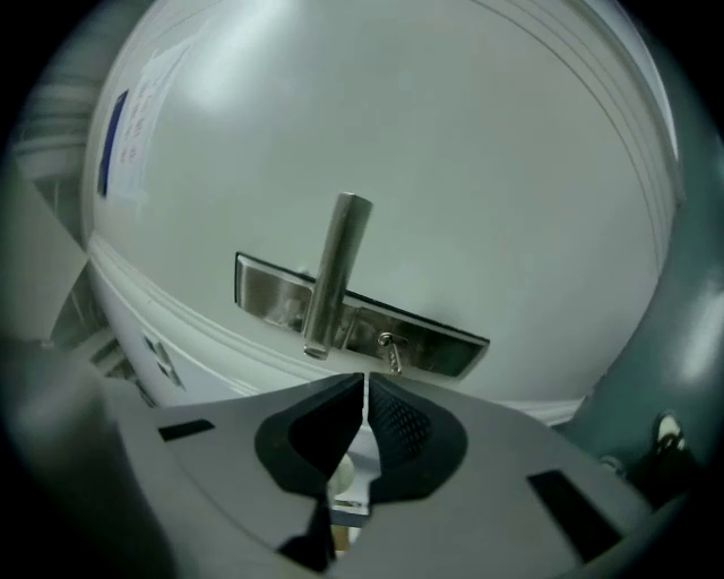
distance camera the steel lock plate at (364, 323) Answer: Somewhere near 7.0 inches.
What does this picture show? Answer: A gripper with black fingertips reaching towards the metal handle and key of a pale door.
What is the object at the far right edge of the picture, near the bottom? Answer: A dark shoe with a white toe
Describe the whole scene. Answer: A gripper with black fingertips is in front of a pale door, seen through a wide fisheye lens. The door has a metal handle on a long metal plate, with a key in the lock. A green floor shows on the right, where part of a person's foot can be seen, and a paper with writing is on the door at the upper left.
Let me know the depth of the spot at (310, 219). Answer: Maybe 6.0 inches.
